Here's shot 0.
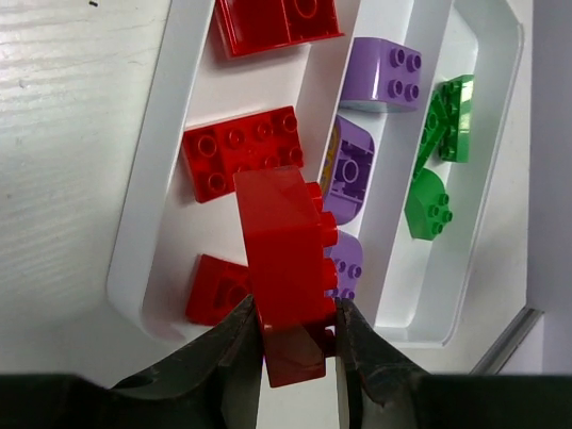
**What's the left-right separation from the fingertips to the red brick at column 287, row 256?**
left 0.2 centimeters

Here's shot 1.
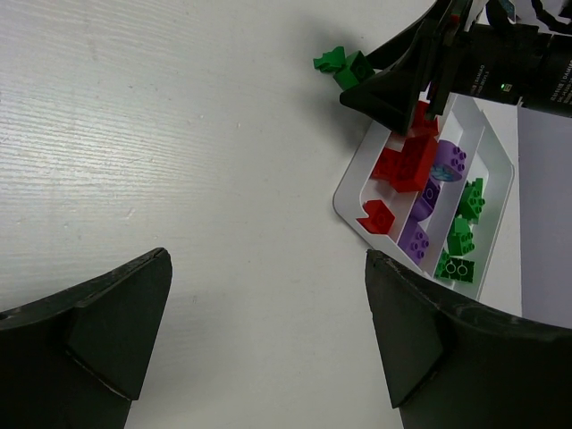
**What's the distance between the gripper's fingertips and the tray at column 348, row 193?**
22.6 centimeters

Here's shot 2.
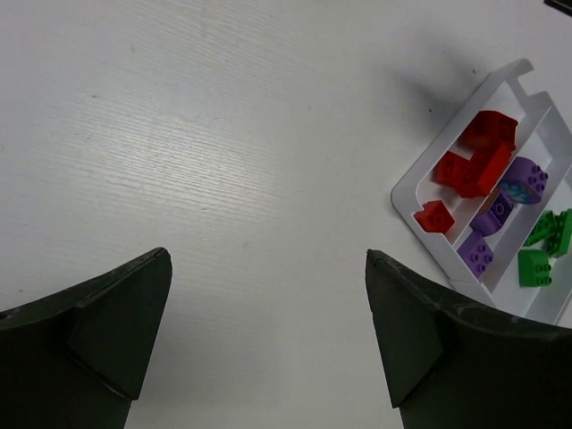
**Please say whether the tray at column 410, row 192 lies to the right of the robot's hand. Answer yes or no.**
yes

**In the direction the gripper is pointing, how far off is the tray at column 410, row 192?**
16.6 centimeters

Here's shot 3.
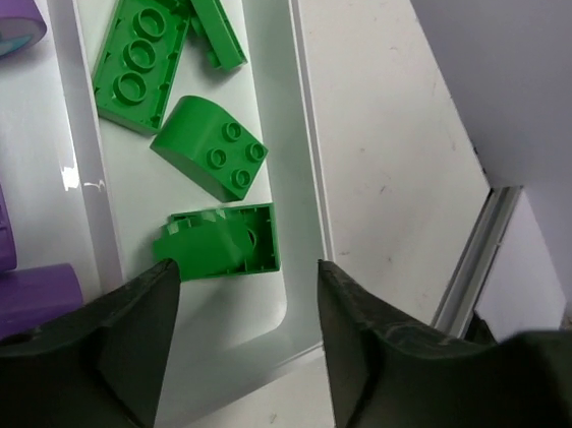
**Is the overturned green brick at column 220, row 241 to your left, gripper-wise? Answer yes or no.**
yes

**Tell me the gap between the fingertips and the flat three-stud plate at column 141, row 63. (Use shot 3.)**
10.4 centimeters

